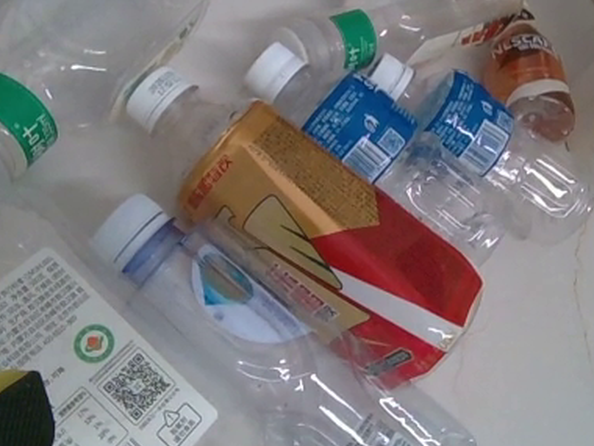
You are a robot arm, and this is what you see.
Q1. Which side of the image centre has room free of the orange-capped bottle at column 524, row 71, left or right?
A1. Left.

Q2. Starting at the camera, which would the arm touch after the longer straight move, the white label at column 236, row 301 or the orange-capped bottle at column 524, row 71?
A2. The orange-capped bottle.

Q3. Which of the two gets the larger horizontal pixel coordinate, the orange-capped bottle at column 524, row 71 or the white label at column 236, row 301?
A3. The orange-capped bottle.

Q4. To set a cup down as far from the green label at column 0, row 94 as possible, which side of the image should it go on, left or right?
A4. Right.

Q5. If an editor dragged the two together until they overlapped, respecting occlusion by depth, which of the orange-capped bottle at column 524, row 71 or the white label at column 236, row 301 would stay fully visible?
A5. The white label.

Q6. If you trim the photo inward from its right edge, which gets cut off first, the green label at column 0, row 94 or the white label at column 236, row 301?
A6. The white label.

